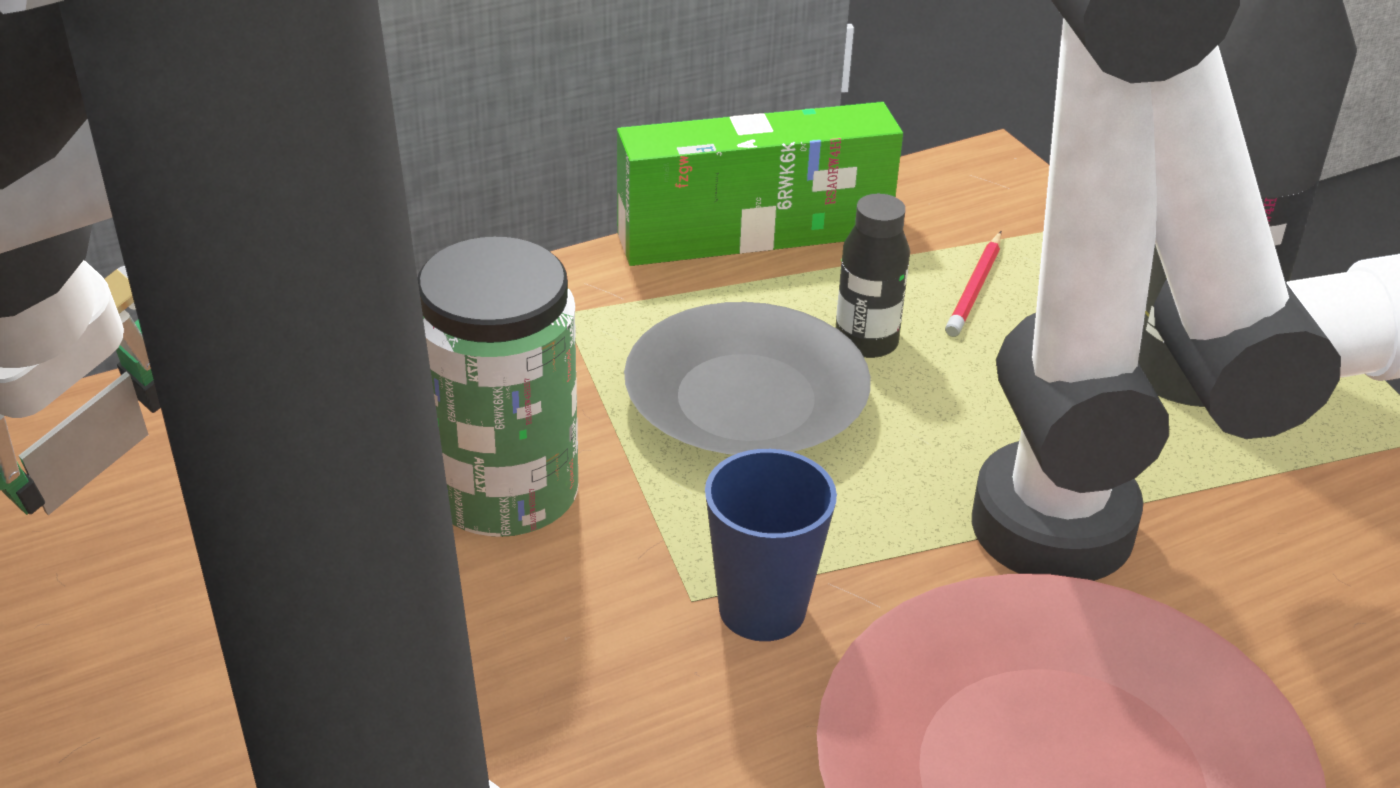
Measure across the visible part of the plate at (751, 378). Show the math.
True size ≈ 15.1 cm
Edges: (625, 378), (870, 378)
Apparent size = 870 - 625 = 245 px
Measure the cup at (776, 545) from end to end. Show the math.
True size ≈ 10.0 cm
Edges: (765, 449), (787, 636)
Apparent size = √((787 - 765)² + (636 - 449)²) = 188 px
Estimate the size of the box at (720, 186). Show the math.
True size ≈ 19.4 cm
Edges: (617, 197), (898, 169)
Apparent size = √((898 - 617)² + (197 - 169)²) = 282 px
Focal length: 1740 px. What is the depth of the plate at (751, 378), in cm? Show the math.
Distance = focal length · true size / apparent size = 1740 · 15.1 / 245 = 107.2 cm
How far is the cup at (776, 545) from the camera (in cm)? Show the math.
Distance = focal length · true size / apparent size = 1740 · 10.0 / 188 = 92.6 cm
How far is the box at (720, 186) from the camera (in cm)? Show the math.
Distance = focal length · true size / apparent size = 1740 · 19.4 / 282 = 119.7 cm
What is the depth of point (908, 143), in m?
2.758
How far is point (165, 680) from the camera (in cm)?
89.3
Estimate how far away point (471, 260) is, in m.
0.924
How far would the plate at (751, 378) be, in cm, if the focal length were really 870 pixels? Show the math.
Distance = focal length · true size / apparent size = 870 · 15.1 / 245 = 53.6 cm
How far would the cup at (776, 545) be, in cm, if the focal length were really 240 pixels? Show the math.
Distance = focal length · true size / apparent size = 240 · 10.0 / 188 = 12.8 cm
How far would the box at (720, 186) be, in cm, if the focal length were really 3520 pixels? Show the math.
Distance = focal length · true size / apparent size = 3520 · 19.4 / 282 = 242.2 cm
